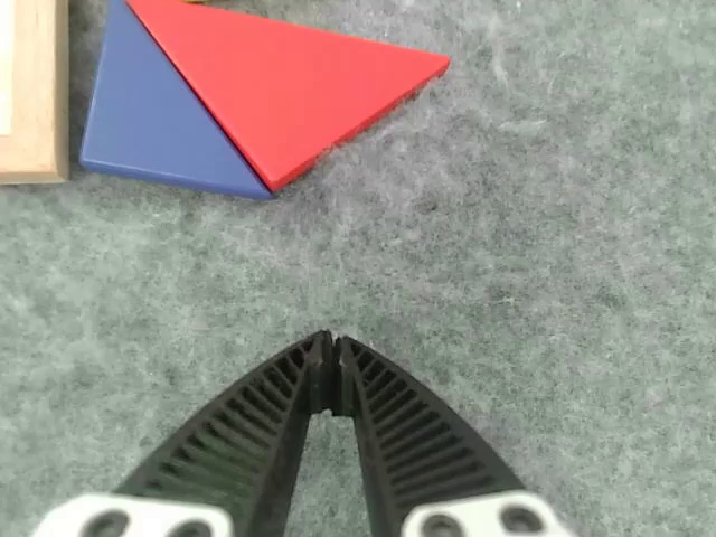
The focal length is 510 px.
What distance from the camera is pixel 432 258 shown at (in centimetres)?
15.3

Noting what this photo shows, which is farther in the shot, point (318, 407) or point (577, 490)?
point (577, 490)

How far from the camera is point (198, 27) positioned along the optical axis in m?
0.140

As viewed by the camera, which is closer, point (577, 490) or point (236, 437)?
point (236, 437)

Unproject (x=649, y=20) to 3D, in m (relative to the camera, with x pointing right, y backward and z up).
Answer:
(0.104, -0.178, 0.085)

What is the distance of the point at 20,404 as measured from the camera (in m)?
0.128

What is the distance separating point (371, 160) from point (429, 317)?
0.050 metres

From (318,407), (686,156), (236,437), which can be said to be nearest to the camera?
(236,437)

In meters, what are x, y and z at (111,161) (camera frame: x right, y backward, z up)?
(-0.062, -0.131, 0.026)

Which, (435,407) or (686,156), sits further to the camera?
(686,156)

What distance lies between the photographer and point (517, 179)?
0.531ft

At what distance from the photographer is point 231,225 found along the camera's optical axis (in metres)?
0.144

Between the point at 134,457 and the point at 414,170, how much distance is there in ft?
0.364

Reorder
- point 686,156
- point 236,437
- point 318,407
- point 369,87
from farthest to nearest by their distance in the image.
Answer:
point 686,156
point 369,87
point 318,407
point 236,437

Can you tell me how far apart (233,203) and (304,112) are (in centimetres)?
3.2

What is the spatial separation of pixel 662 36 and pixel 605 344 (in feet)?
0.362

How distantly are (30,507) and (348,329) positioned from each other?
0.298 feet

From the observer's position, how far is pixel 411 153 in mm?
156

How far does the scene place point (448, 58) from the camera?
0.155m

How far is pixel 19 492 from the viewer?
0.410 ft

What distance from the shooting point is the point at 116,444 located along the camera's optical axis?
0.130 meters

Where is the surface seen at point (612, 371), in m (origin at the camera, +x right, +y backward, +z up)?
(0.081, -0.158, -0.034)

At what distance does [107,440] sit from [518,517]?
0.103m
